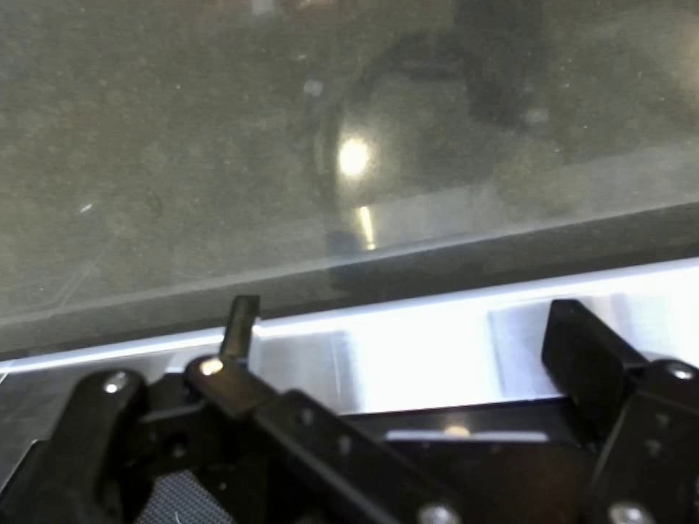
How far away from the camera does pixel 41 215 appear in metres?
0.231

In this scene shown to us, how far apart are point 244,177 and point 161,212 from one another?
1.70 inches

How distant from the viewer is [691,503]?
0.077 meters

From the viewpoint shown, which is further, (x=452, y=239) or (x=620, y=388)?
(x=452, y=239)

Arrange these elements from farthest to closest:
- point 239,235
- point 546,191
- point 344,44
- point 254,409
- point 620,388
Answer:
point 239,235, point 546,191, point 344,44, point 620,388, point 254,409

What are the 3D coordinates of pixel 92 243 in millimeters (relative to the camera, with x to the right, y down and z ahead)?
(-119, -9, 238)

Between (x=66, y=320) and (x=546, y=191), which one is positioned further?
(x=66, y=320)

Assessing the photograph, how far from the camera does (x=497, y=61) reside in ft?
0.582

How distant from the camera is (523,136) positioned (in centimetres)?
19.0

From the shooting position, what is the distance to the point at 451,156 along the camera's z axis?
0.197m

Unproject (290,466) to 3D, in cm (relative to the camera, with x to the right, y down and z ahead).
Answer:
(-0.9, 3.2, 8.4)

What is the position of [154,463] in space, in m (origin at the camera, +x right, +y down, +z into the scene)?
(-0.041, 0.042, 0.109)

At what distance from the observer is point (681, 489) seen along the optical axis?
0.260 feet

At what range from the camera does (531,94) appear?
0.182 m

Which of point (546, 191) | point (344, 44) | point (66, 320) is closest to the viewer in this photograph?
point (344, 44)

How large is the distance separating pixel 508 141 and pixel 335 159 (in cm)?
6.2

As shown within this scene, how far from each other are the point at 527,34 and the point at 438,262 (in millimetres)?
90

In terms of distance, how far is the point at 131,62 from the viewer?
7.38 inches

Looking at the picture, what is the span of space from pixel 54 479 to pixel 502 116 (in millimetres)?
168

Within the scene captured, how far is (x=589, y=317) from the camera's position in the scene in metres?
0.149

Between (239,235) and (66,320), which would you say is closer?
(239,235)

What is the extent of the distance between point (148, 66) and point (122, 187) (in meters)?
0.055

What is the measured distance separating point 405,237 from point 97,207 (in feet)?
0.437
